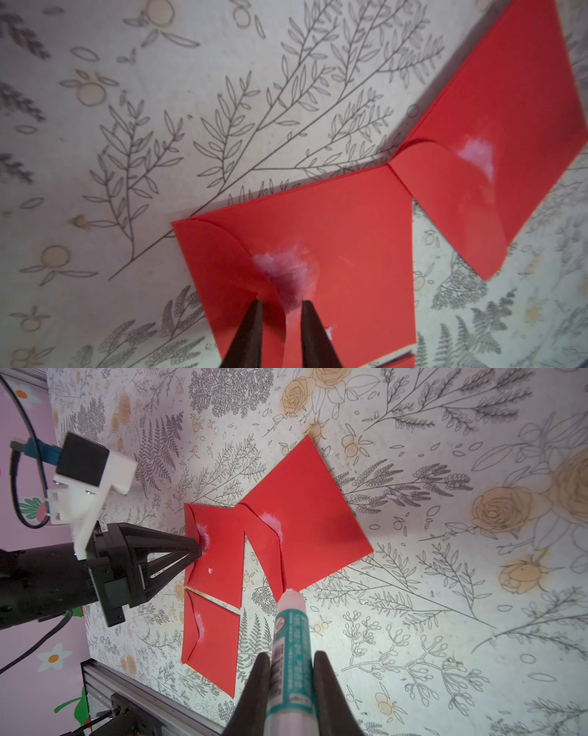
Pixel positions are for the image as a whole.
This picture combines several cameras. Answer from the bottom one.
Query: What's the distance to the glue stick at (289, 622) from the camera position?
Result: About 9.6 centimeters.
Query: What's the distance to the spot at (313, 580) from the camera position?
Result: About 18.3 centimeters.
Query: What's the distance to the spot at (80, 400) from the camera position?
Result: About 38.2 centimeters.
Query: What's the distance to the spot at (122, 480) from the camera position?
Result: About 18.0 centimeters.
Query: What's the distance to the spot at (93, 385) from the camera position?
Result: About 35.2 centimeters.
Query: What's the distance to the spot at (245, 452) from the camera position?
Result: About 21.2 centimeters.
